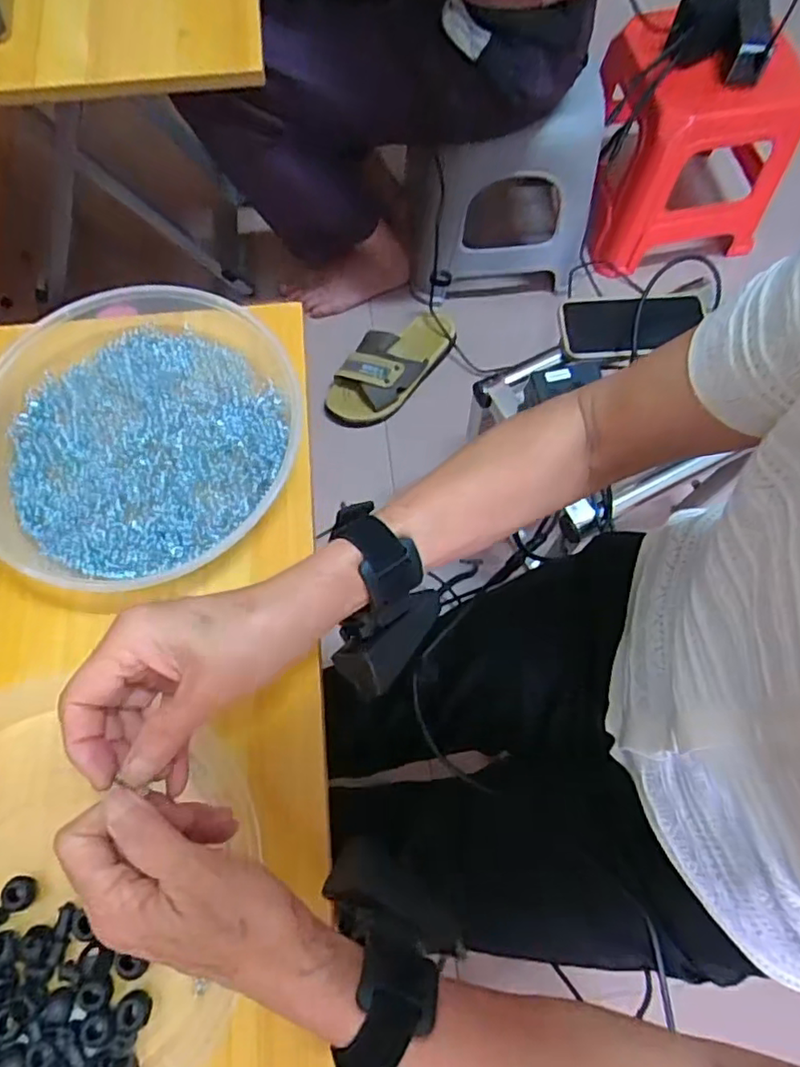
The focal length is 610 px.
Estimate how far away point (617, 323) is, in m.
0.694
